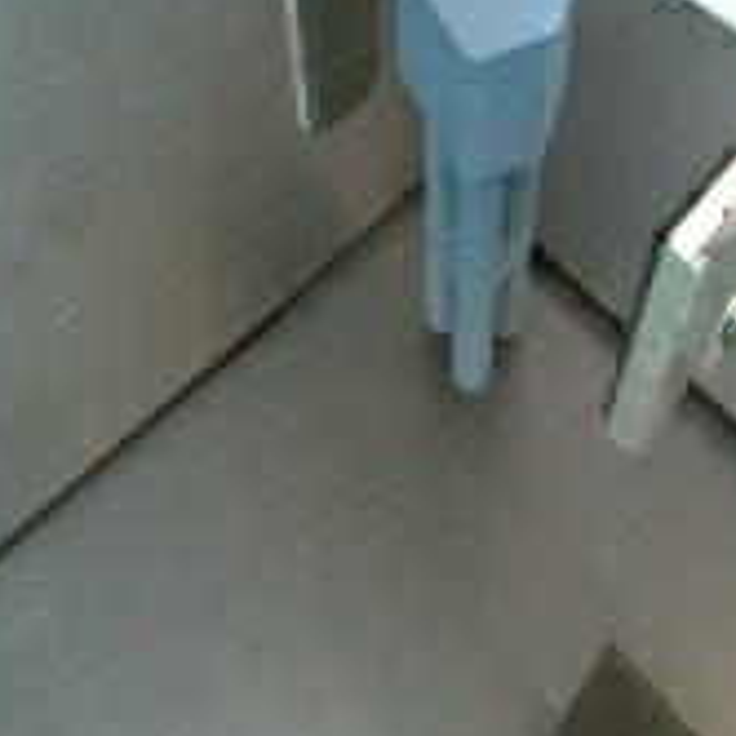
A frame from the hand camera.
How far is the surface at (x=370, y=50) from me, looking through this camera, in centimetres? The depth is 16.7 centimetres.
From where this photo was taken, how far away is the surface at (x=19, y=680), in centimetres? Roughly 29.4 centimetres from the viewpoint.
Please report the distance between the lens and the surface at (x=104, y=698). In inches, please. 11.3 inches or so.
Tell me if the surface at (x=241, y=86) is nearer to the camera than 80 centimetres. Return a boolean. True
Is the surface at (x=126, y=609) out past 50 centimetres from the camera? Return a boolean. False
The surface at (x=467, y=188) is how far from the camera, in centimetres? Close to 26.3 centimetres.
